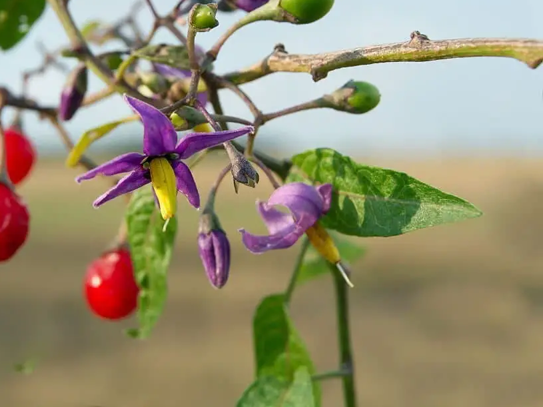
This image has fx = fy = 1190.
Give an estimate of the overall length of the purple flower at (x=160, y=160).

0.7 in

Depth estimate for the purple flower at (x=160, y=160), please.

4.4 in

please estimate depth for the yellow stamen cone at (x=326, y=248)

5.0 in

The green leaf at (x=377, y=197) is how far from the camera?

4.8 in

Report the point-to-point distance between the purple flower at (x=160, y=160) and the yellow stamen cone at (x=326, y=248).

1.0 in

